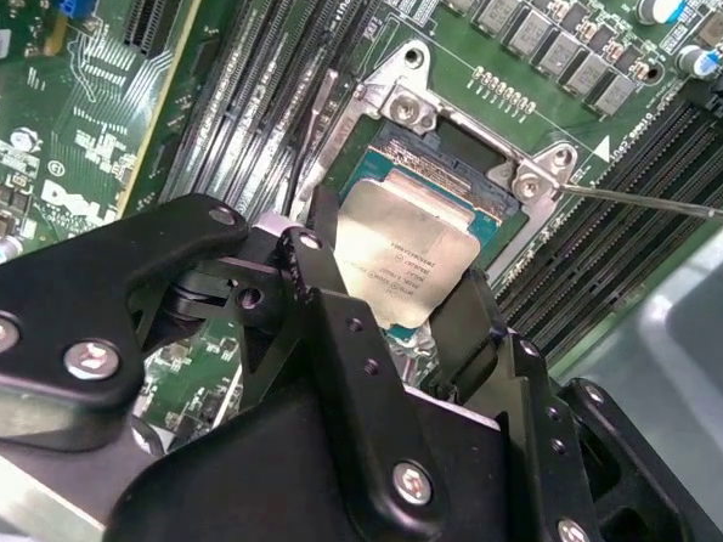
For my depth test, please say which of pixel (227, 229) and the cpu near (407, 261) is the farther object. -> the cpu near (407, 261)
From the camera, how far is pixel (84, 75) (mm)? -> 145 mm
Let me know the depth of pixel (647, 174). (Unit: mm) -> 154 mm
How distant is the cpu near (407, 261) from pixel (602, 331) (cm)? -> 9.3 cm
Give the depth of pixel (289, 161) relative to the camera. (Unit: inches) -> 6.1 in
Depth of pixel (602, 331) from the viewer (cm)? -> 18.6 cm
